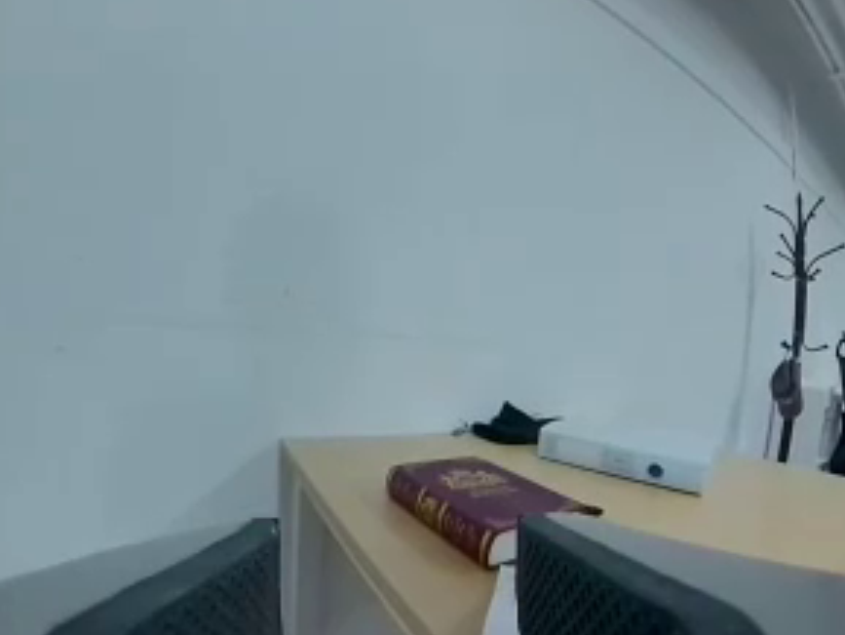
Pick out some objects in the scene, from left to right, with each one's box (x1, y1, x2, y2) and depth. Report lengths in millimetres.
dark red book: [386, 456, 599, 568], 486 mm
black cloth item: [471, 401, 558, 445], 1030 mm
white box: [538, 421, 711, 495], 655 mm
black coat rack: [763, 196, 845, 462], 1574 mm
black cloth item: [769, 357, 804, 421], 1478 mm

